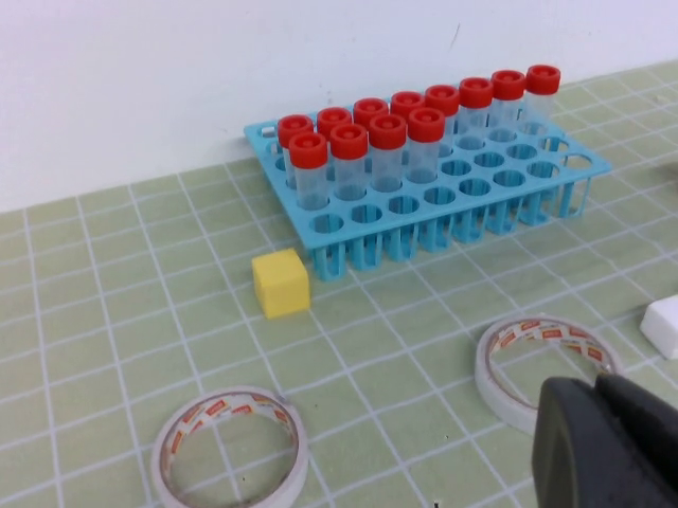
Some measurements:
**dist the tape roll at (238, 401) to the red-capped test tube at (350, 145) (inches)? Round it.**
approx 9 inches

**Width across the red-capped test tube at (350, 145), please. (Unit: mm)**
26 millimetres

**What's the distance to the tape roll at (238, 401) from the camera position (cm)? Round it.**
Its depth is about 45 centimetres.

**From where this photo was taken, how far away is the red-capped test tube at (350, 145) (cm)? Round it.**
Approximately 52 centimetres.

